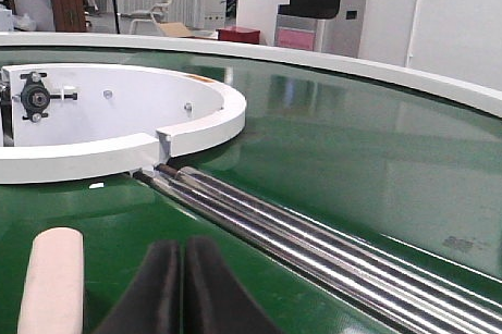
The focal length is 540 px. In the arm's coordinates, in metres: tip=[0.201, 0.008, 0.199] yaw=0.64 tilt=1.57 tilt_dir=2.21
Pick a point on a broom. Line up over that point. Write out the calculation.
Broom: at (52, 304)
Spot straight below the gripper: below the picture
Gap right in the picture ~ -0.067 m
Gap up in the picture ~ 0.170 m
Picture right, in the arm's axes = (cos(yaw), sin(yaw)) = (cos(0.64), sin(0.64)) = (0.802, 0.597)
Picture up, in the arm's axes = (-sin(yaw), cos(yaw)) = (-0.597, 0.802)
Move = gap right * picture right + gap up * picture up = -0.067 * (0.802, 0.597) + 0.170 * (-0.597, 0.802) = (-0.155, 0.096) m
Goal = tip + move = (0.201, 0.008) + (-0.155, 0.096) = (0.046, 0.104) m
Length of the move = sqrt((-0.155)**2 + 0.096**2) = 0.182 m
Lined up to begin with (within 0.02 m)? 0.182 >= 0.02, so no
